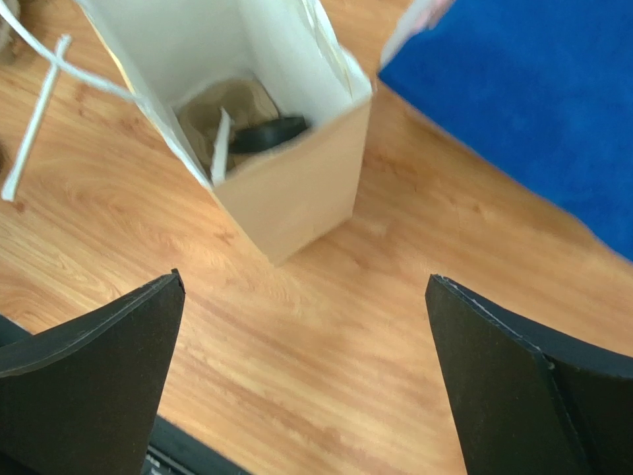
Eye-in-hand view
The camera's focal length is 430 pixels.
Estimate the distance that separates the takeout coffee at x=270, y=134 and pixel x=424, y=147.
A: 12.7 inches
B: 8.4 inches
C: 5.6 inches
D: 19.2 inches
Answer:
B
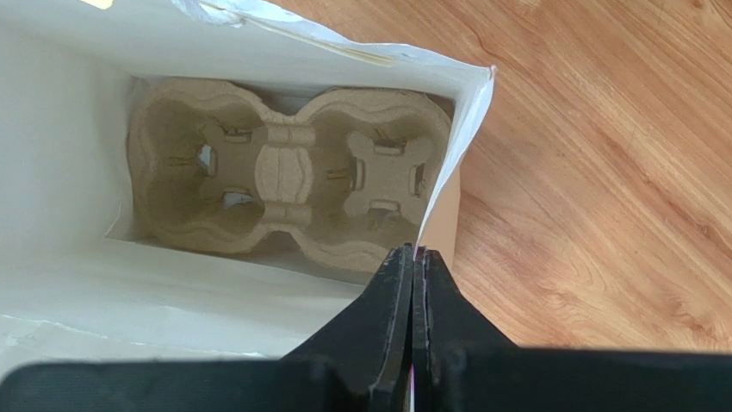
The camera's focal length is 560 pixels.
Estimate the distance that separates pixel x=722, y=286 and pixel x=436, y=330.
A: 15.1 inches
B: 31.9 inches
C: 67.5 inches
Answer:
A
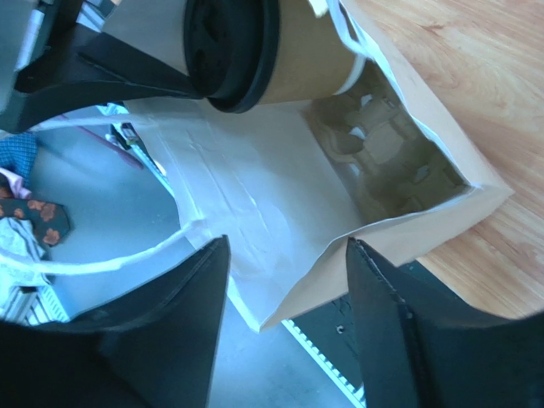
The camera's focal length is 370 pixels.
Estimate the distance that separates pixel x=112, y=201 and the carrier at x=381, y=153.
A: 38.6 inches
B: 77.9 inches
C: 9.5 inches
D: 19.2 inches
Answer:
D
